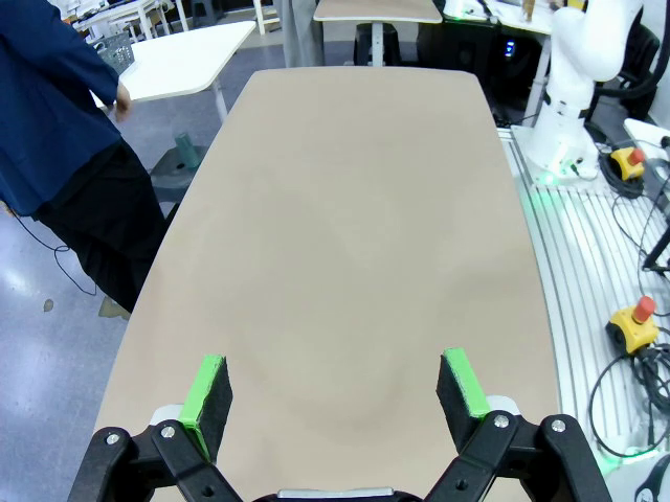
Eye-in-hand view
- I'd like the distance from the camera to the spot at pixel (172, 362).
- about 18.4 inches
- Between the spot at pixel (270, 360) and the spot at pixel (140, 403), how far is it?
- about 7.4 inches
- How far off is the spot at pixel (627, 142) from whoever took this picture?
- about 31.8 inches
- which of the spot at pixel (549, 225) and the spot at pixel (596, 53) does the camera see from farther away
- the spot at pixel (549, 225)
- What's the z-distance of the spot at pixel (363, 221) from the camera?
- about 23.3 inches
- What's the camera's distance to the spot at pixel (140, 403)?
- about 17.0 inches
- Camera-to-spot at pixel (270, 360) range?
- about 18.2 inches
